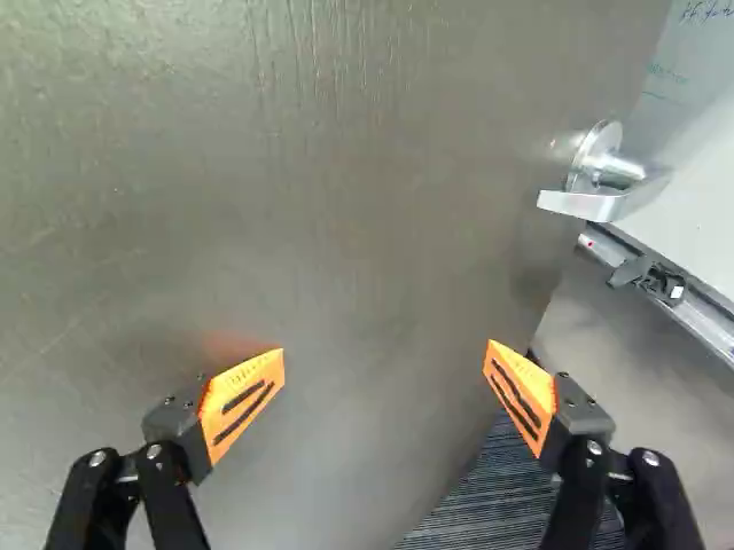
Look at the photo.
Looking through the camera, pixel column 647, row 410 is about 0.797m away.
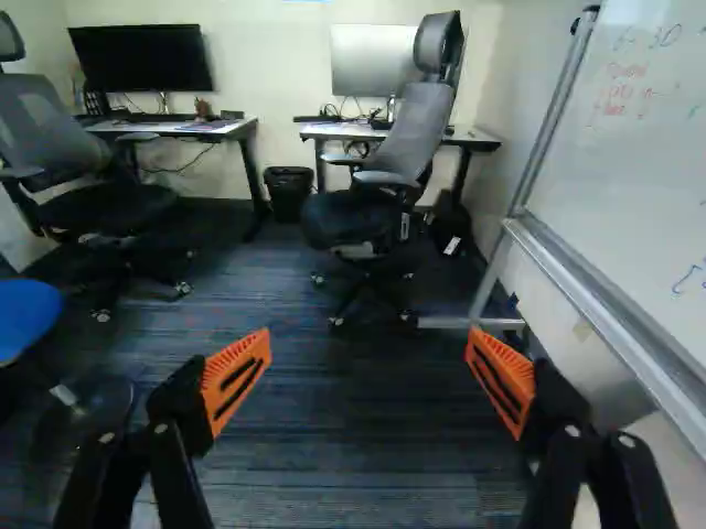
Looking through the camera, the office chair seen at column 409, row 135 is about 1.094m away.
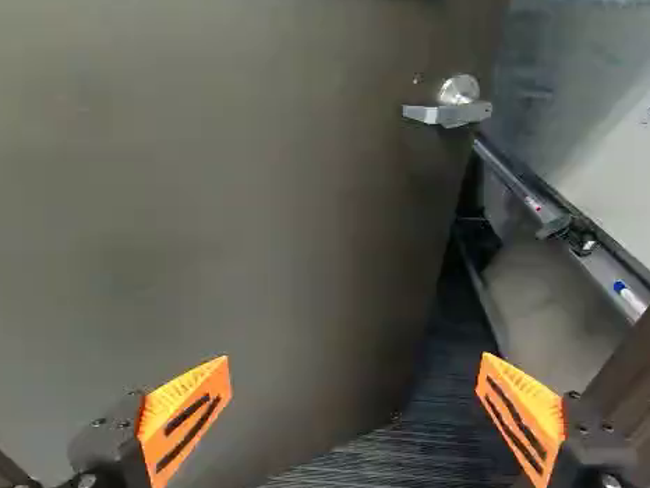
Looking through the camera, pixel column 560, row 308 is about 1.103m away.
